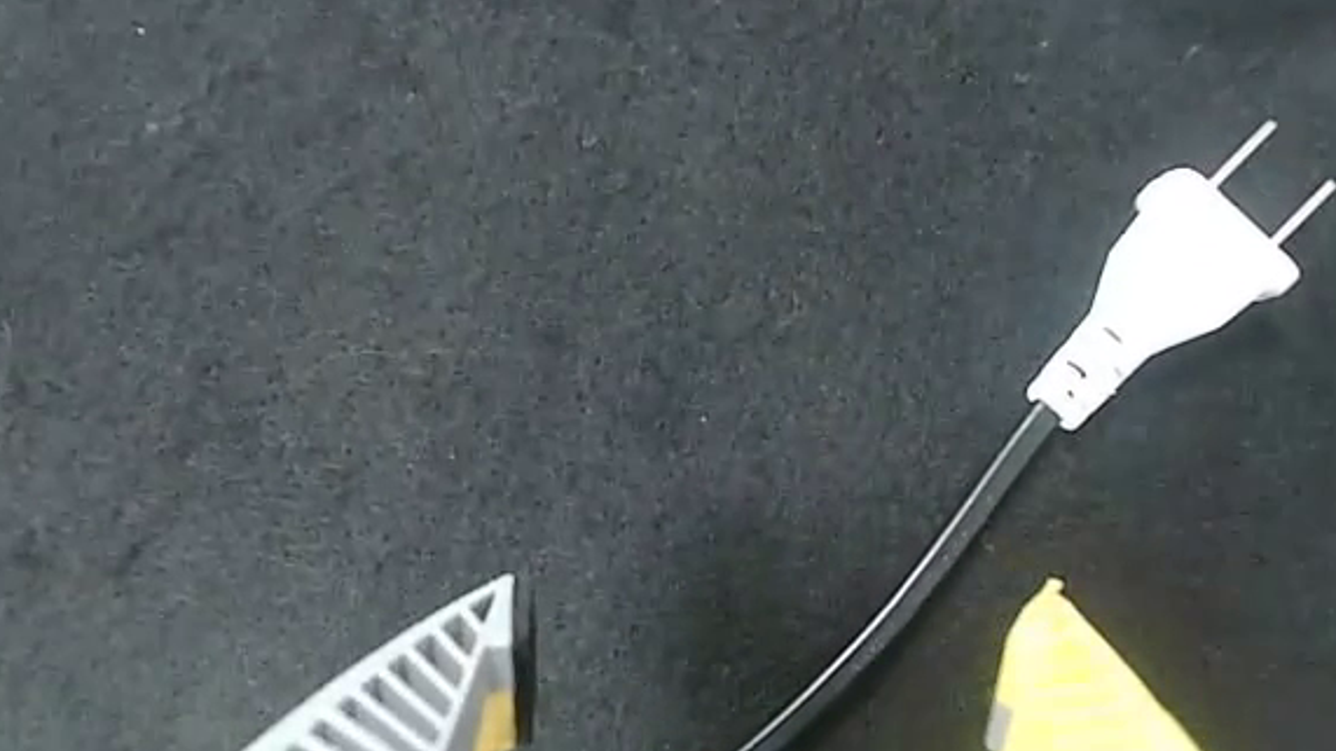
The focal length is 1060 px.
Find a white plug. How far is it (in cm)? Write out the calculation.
Location: (1194, 260)
Opposite edges: (1135, 219), (1208, 331)
Span in pixels = sqrt((1208 - 1135)^2 + (331 - 219)^2) = 134 px
Real span: about 1.9 cm
Depth = focal length * real span / span in pixels = 1060 * 1.9 / 134 = 15.0 cm
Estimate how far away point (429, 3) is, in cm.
17.7
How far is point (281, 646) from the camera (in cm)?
16.7
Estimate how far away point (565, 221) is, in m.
0.172
